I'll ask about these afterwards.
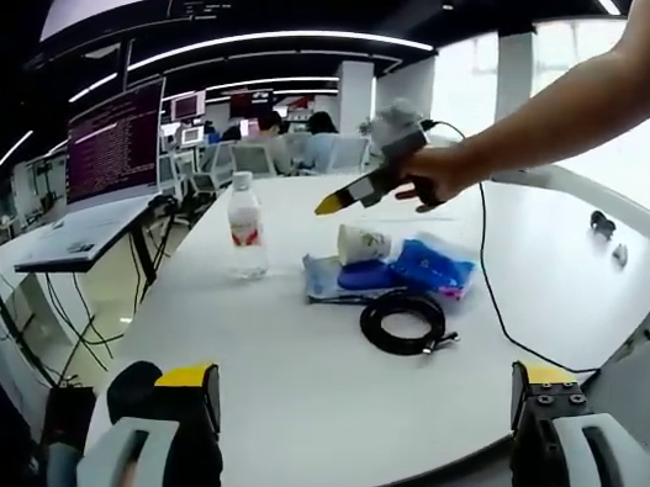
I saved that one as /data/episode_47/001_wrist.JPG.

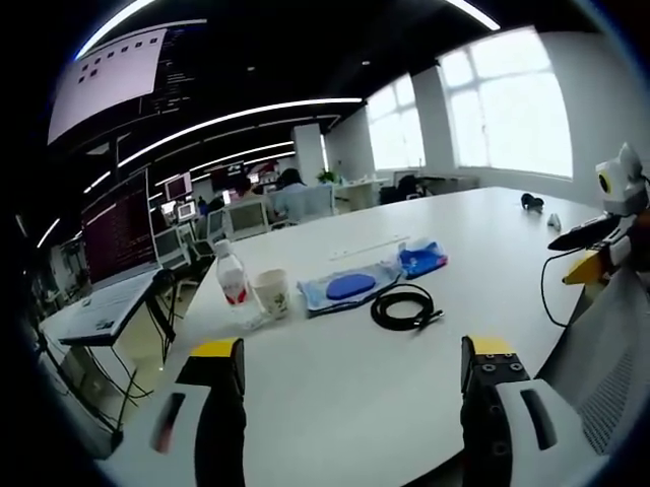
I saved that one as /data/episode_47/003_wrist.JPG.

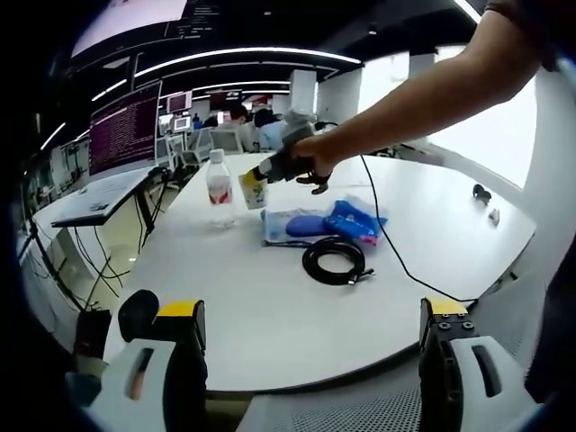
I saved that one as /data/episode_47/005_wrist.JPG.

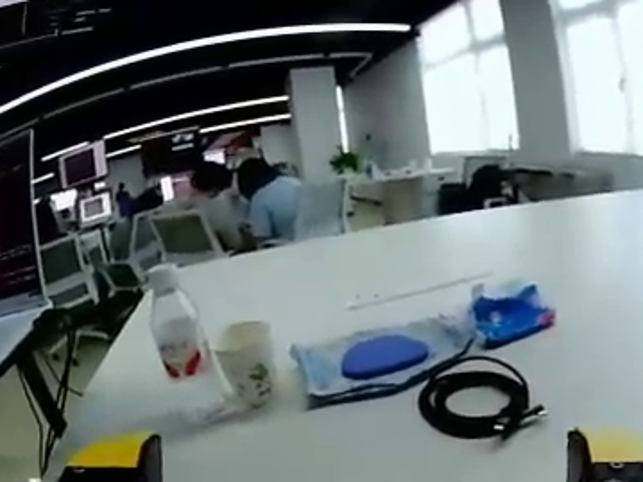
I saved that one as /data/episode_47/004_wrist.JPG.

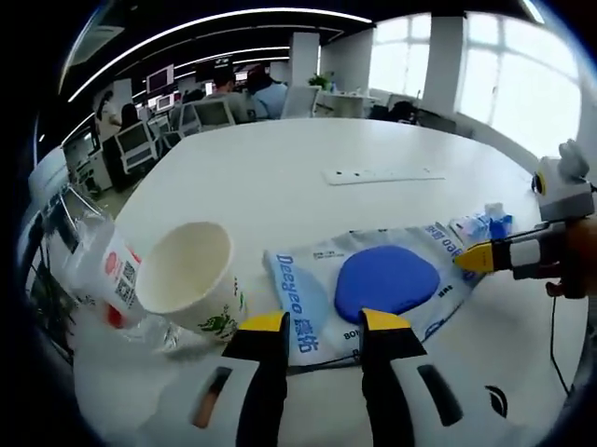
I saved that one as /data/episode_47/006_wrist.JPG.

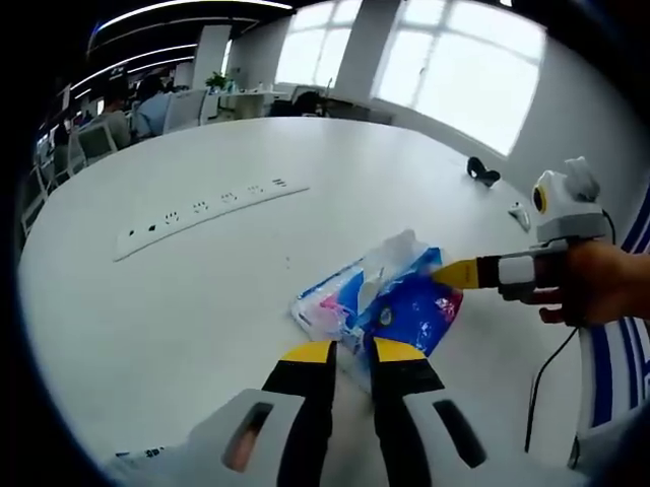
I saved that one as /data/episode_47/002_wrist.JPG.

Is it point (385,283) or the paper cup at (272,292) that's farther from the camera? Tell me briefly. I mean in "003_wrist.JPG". That would be point (385,283).
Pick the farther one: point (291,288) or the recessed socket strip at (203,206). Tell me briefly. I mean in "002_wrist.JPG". The recessed socket strip at (203,206) is further.
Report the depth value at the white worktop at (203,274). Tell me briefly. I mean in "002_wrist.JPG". It's about 0.16 meters away.
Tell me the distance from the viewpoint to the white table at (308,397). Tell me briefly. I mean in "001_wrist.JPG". 0.24 meters.
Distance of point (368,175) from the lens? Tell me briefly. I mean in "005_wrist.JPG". About 0.81 meters.
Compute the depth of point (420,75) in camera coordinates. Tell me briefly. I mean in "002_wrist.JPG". It's 1.70 meters away.
